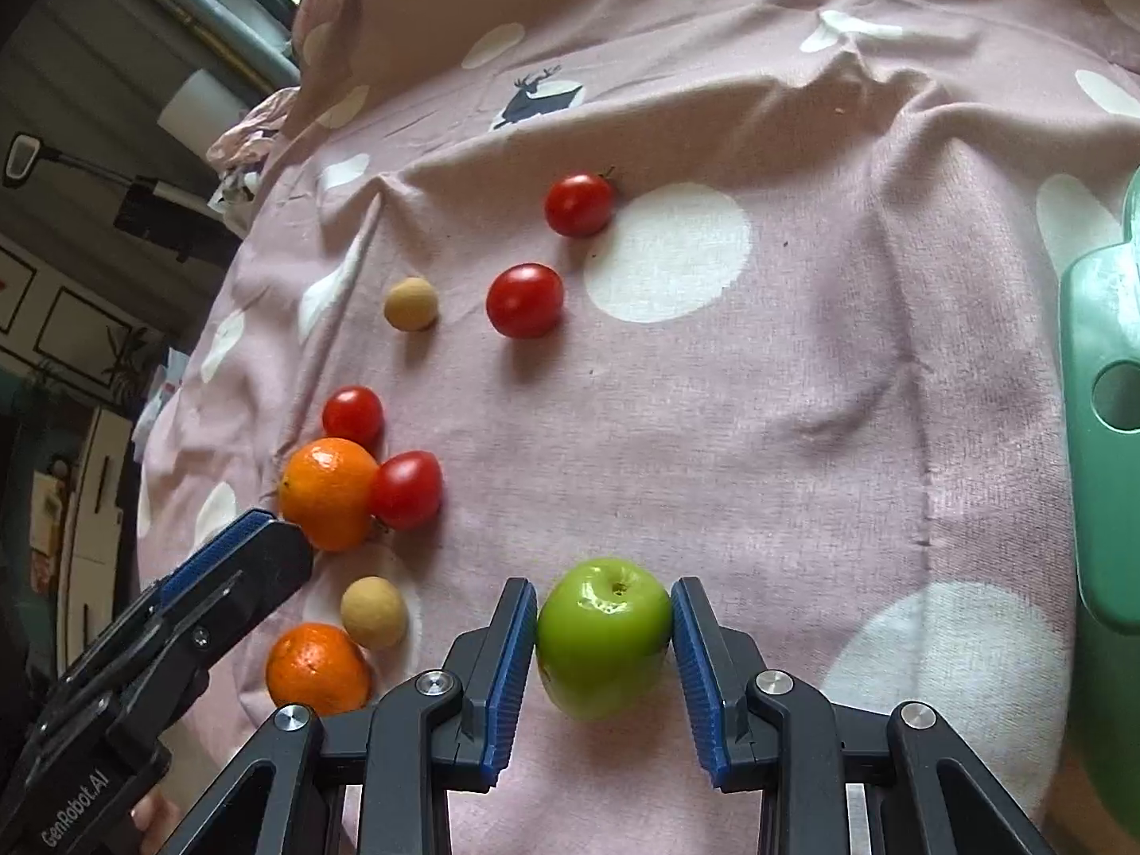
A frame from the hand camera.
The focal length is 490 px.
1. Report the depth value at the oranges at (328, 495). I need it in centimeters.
16 centimeters
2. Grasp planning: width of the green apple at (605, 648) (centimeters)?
3 centimeters
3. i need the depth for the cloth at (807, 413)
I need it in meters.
0.13 meters
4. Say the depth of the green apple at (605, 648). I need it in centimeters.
10 centimeters
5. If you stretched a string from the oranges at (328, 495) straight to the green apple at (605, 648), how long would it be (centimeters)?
12 centimeters
